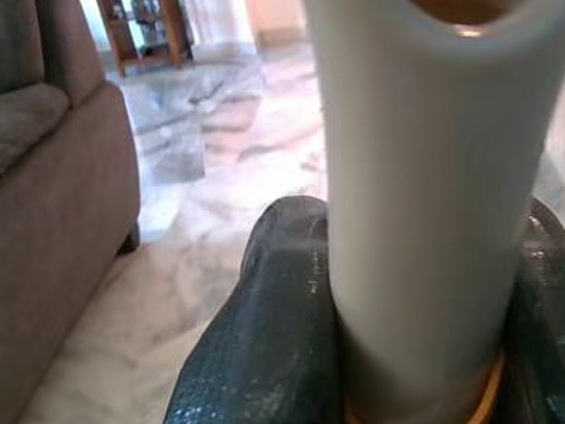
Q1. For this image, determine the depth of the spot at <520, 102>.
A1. Maybe 2.6 in.

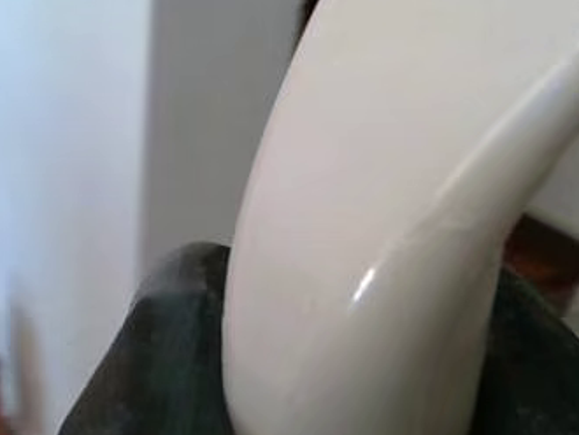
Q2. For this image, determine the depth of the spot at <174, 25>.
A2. Maybe 20.6 in.

